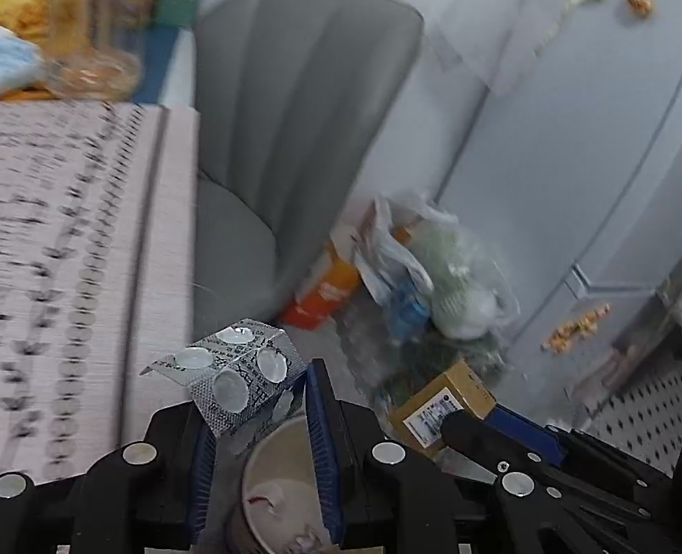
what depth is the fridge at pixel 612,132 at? 69.2 cm.
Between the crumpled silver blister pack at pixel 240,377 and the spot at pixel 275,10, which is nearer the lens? The crumpled silver blister pack at pixel 240,377.
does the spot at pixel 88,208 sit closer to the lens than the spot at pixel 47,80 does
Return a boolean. True
